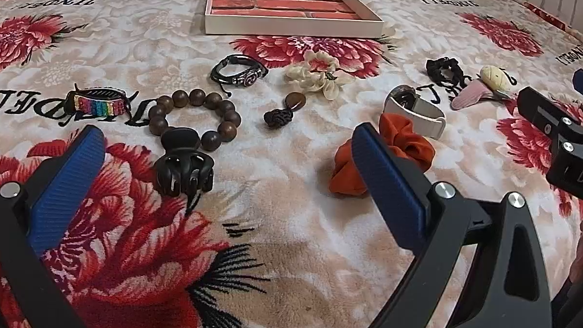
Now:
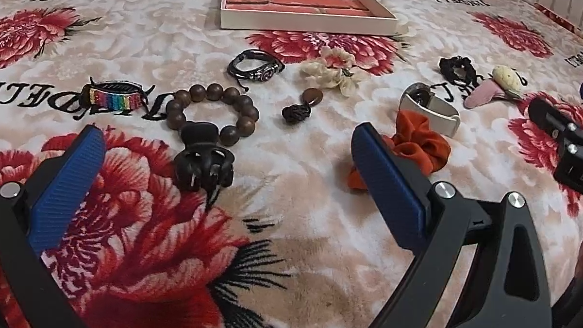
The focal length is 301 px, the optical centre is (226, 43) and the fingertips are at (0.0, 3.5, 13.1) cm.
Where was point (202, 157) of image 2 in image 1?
[182, 162]
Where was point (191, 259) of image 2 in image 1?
[171, 263]
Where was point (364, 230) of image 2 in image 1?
[346, 234]
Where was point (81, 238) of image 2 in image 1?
[64, 242]
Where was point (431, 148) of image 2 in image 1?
[415, 151]
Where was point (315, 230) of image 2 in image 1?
[295, 234]
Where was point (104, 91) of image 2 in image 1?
[88, 97]
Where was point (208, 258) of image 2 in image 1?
[187, 262]
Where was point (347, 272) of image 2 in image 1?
[328, 276]
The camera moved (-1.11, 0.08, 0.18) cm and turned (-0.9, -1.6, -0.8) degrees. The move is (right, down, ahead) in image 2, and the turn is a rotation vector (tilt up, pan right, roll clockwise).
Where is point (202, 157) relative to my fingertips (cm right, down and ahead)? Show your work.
In image 1: (182, 162)
Lens distortion: too large to triangulate
Estimated depth ≈ 22.1 cm
Right of the camera ≈ -1.9 cm
Down from the camera ≈ 8.9 cm
From the fingertips = (right, down, depth) − fingertips = (-1.9, 8.9, 22.1) − (0.0, 3.5, 13.1) = (-1.9, 5.4, 9.0) cm
Would closing now pinch that exact spot? no
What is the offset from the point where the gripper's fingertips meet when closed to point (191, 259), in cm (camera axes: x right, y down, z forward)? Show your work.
In image 1: (171, 263)
Lens distortion: too large to triangulate
Estimated depth ≈ 15.8 cm
Right of the camera ≈ -2.3 cm
Down from the camera ≈ 14.1 cm
From the fingertips = (right, down, depth) − fingertips = (-2.3, 14.1, 15.8) − (0.0, 3.5, 13.1) = (-2.3, 10.6, 2.7) cm
Would closing now pinch that exact spot? no
